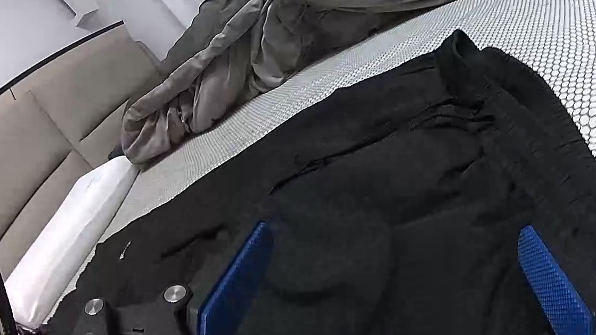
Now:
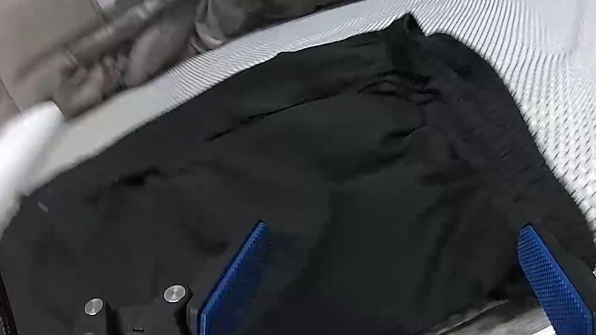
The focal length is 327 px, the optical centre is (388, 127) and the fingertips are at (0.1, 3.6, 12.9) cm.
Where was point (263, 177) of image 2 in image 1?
[326, 222]
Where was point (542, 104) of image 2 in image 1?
out of view
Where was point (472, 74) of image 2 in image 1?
[525, 92]
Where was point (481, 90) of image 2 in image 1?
[535, 109]
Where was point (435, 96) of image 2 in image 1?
[490, 122]
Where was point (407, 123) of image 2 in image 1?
[465, 156]
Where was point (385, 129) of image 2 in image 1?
[444, 164]
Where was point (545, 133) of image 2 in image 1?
out of view
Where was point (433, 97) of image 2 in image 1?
[488, 123]
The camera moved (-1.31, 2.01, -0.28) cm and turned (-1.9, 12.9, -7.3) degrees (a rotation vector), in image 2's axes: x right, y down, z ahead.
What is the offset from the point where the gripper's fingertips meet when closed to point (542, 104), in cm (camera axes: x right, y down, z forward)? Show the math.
Match in image 1: out of view, so can't triangulate
Depth ≈ 26.5 cm
Right of the camera ≈ 13.6 cm
Down from the camera ≈ -2.0 cm
From the fingertips = (right, down, depth) - fingertips = (13.6, -2.0, 26.5) - (0.1, 3.6, 12.9) = (13.5, -5.6, 13.6) cm
Between the fingers? no
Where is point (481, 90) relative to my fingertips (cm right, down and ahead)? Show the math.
Match in image 1: (535, 109)
Lens distortion: too large to triangulate
Depth ≈ 28.8 cm
Right of the camera ≈ 8.4 cm
Down from the camera ≈ -3.4 cm
From the fingertips = (right, down, depth) - fingertips = (8.4, -3.4, 28.8) - (0.1, 3.6, 12.9) = (8.3, -7.0, 15.9) cm
Between the fingers? no
